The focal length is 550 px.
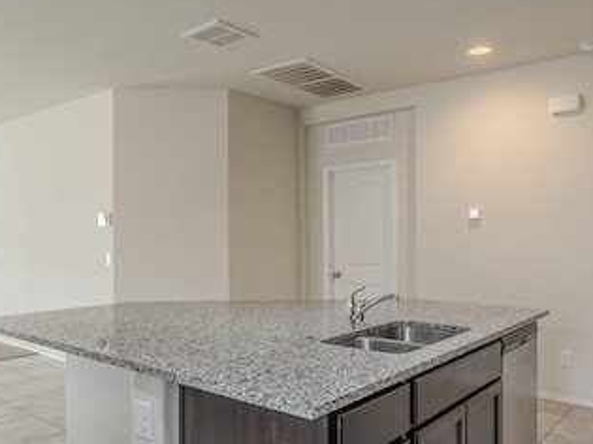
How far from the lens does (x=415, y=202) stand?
5130 mm

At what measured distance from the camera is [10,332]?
89.6 inches

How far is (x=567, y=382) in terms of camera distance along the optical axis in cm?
432

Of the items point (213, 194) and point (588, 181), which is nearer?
point (588, 181)

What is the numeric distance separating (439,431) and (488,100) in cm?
337

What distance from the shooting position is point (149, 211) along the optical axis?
198 inches

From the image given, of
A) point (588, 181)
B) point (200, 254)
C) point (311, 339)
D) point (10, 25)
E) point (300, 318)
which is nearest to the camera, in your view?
point (311, 339)

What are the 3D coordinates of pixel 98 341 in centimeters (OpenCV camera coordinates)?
(-75, 45, 204)

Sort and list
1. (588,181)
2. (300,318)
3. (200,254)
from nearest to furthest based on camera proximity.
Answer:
(300,318)
(588,181)
(200,254)

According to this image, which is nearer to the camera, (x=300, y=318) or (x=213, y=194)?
(x=300, y=318)

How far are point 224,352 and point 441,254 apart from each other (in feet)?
11.1

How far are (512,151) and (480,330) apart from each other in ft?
8.32

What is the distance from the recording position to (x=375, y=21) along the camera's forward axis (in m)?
3.52

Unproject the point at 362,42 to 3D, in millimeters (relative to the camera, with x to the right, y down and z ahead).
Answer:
(459, -1266, 3900)

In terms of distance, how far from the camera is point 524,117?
4499 millimetres

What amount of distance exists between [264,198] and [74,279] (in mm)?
2108

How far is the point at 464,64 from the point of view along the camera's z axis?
4.46 m

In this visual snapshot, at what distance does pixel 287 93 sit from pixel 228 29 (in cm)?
166

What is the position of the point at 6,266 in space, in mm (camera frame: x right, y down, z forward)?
(-3507, 537, 6470)

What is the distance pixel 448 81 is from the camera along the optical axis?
16.0ft

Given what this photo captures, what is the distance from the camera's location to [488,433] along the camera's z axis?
2482 mm

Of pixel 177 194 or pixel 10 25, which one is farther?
pixel 177 194

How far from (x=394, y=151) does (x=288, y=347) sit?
3.61 m
